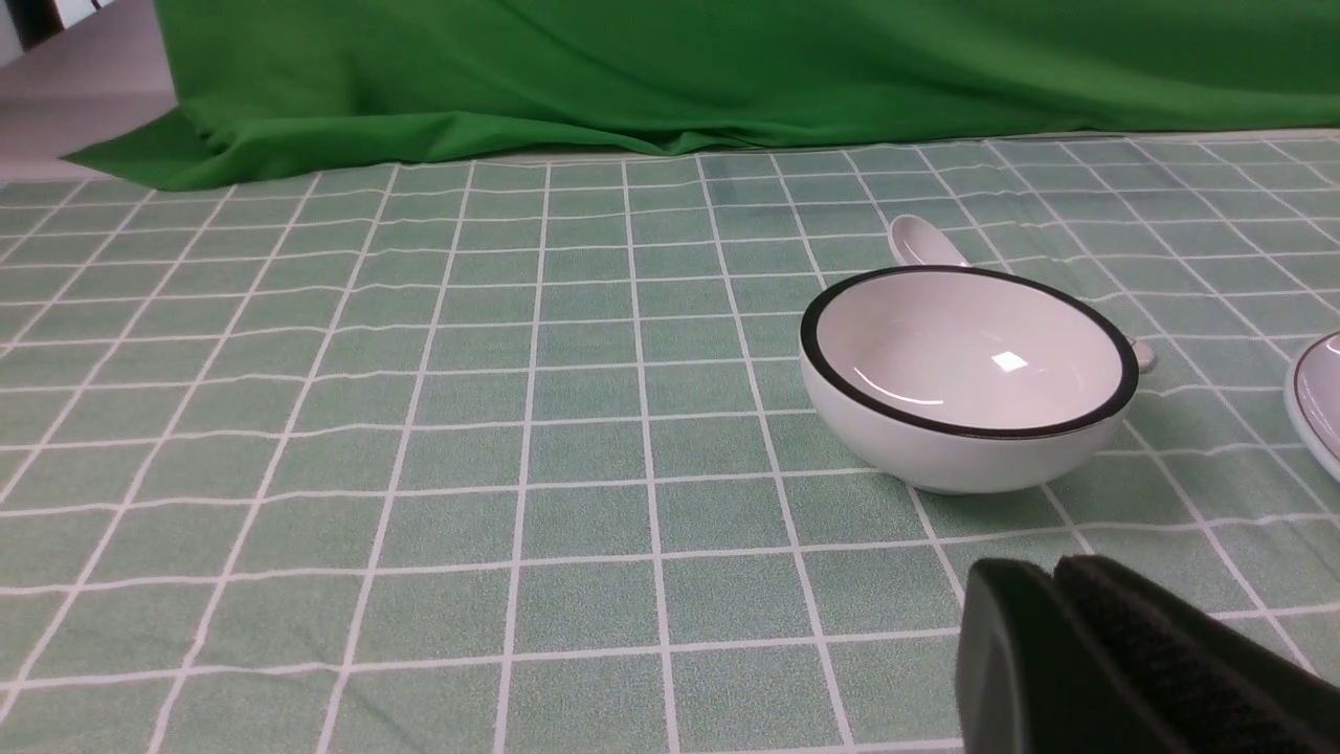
Any idea how wide the white bowl is, in millimeters? 106 millimeters
What's the distance from my viewpoint to the white bowl, in millimeters? 364 millimeters
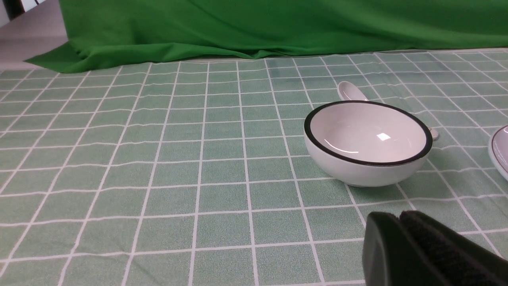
What's the distance from my viewpoint to the white bowl, in millimeters? 363 millimeters
